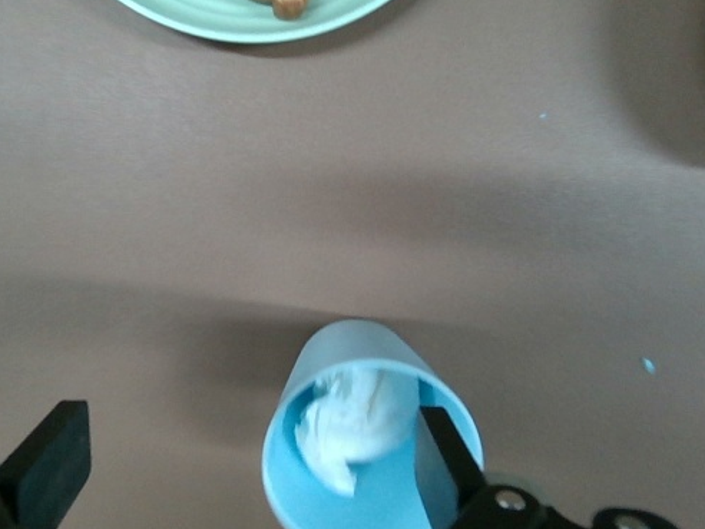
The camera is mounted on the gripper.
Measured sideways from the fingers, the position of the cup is 0.04 meters right.
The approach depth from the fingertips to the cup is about 0.04 meters.
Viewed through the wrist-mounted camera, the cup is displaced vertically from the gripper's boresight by 0.06 meters down.
